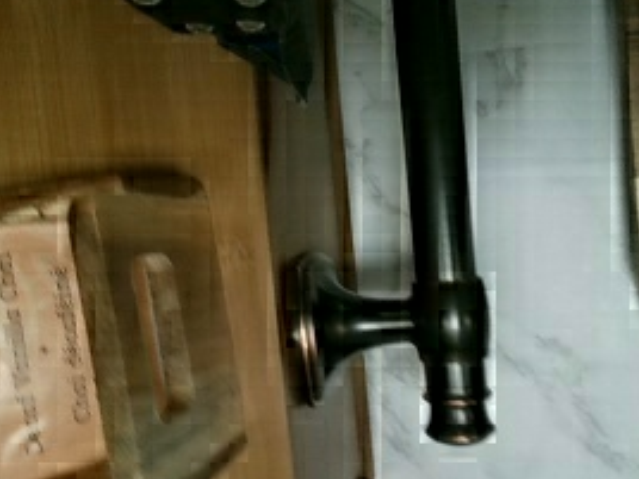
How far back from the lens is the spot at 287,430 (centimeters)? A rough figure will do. 22
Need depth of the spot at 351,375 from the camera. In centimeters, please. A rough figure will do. 32
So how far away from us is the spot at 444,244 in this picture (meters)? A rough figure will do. 0.25
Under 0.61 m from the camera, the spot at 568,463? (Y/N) Y
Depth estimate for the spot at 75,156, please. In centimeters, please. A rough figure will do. 23
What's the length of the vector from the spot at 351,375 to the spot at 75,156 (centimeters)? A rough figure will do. 15
